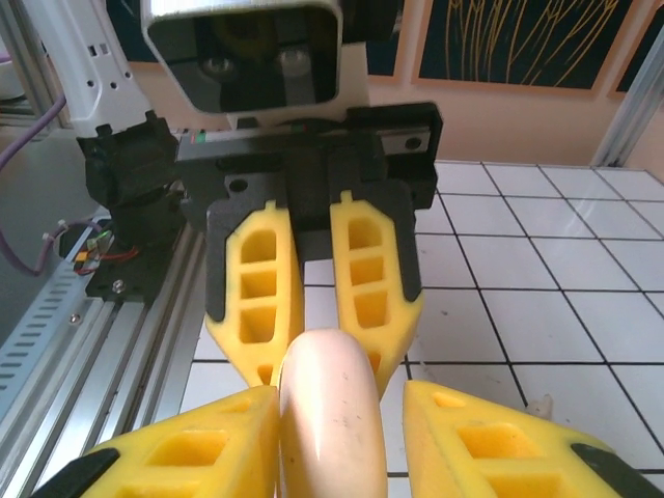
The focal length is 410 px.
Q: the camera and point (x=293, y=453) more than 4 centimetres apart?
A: yep
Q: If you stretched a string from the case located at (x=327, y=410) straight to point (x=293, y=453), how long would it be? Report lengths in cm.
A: That's roughly 1.1 centimetres.
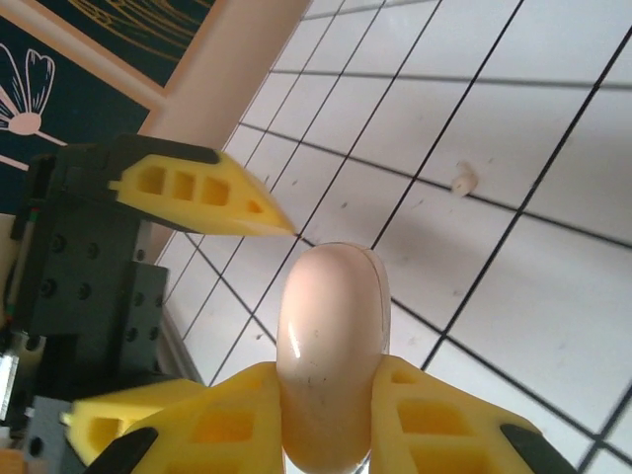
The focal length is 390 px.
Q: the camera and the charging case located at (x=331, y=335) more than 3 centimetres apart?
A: yep
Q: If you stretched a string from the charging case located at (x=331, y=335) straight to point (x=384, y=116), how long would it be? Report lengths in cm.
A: That's roughly 36.5 centimetres.
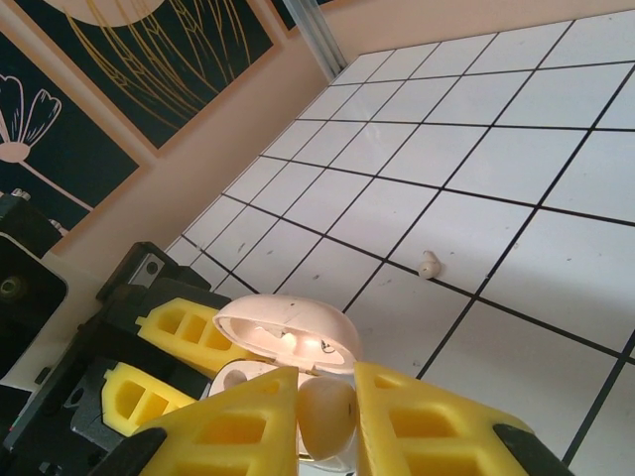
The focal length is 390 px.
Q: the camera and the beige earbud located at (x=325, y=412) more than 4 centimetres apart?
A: yep
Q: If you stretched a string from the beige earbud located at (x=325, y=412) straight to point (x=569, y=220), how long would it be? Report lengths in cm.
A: That's roughly 30.1 centimetres.
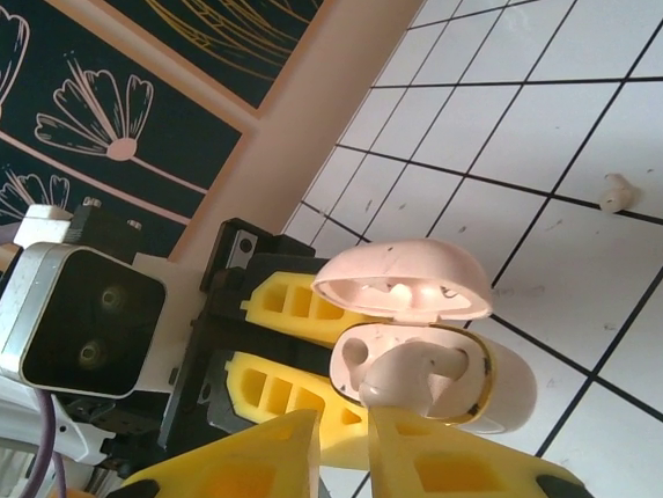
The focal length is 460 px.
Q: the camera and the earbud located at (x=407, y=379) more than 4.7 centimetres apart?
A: yep
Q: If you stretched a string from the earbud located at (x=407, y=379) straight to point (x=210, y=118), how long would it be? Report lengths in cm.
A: That's roughly 66.2 centimetres.
